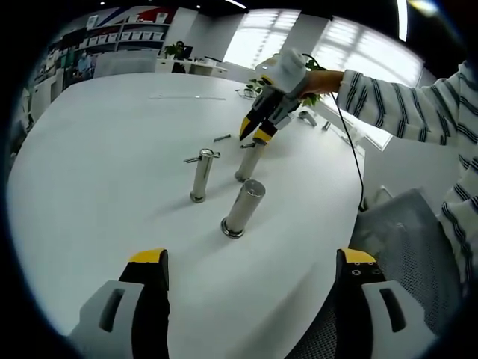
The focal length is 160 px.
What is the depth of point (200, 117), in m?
0.341
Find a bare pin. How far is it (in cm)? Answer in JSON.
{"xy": [243, 209], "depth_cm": 13.5}
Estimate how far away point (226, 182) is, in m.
0.216
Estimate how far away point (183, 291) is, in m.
0.100
